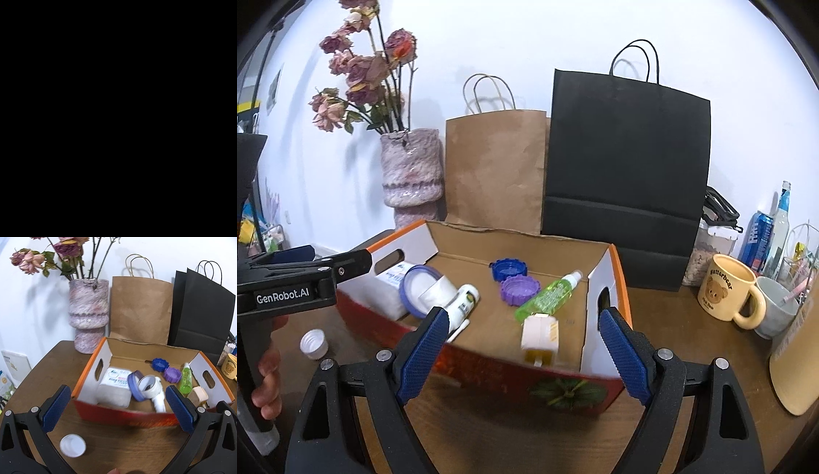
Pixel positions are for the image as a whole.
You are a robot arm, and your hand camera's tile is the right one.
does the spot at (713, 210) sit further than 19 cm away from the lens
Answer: yes
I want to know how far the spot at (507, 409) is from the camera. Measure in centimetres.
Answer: I'd estimate 15.5 cm.
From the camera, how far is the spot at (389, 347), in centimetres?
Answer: About 18.6 cm from the camera.
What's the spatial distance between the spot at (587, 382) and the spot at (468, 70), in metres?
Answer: I get 0.533 m.
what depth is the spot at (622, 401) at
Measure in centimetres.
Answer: I'd estimate 15.8 cm.
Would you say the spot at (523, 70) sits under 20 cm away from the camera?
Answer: no
